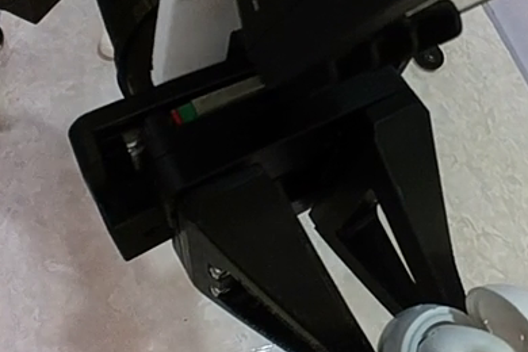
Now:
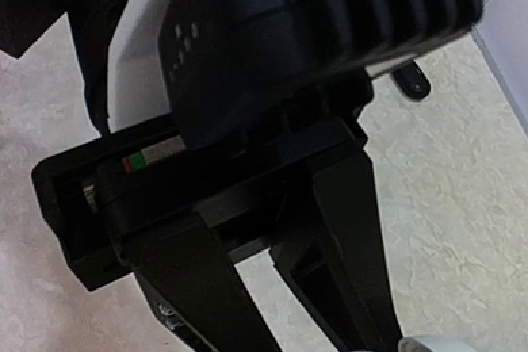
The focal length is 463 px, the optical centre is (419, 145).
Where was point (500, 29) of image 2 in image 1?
[511, 3]
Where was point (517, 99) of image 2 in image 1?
out of view
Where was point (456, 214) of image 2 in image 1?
[473, 184]
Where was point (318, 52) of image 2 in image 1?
moved
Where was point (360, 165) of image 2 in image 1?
[419, 114]
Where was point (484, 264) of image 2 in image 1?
[500, 234]
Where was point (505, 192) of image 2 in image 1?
[520, 163]
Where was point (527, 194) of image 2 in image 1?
out of view
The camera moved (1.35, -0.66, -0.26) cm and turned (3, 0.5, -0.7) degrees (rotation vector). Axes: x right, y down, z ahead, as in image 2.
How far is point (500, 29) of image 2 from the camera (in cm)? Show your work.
In image 1: (511, 3)
Lens distortion: too large to triangulate
Depth ≈ 76.9 cm
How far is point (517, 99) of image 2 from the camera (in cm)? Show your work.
In image 1: out of view, so can't triangulate
Depth ≈ 74.8 cm
